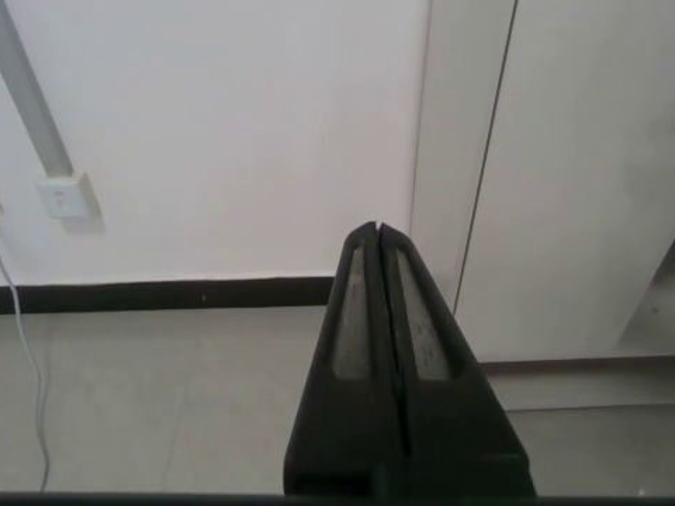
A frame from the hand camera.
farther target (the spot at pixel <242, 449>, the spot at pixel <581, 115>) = spot at pixel <242, 449>
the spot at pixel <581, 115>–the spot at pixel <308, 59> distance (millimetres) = 334
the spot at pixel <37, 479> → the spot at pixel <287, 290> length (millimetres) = 423
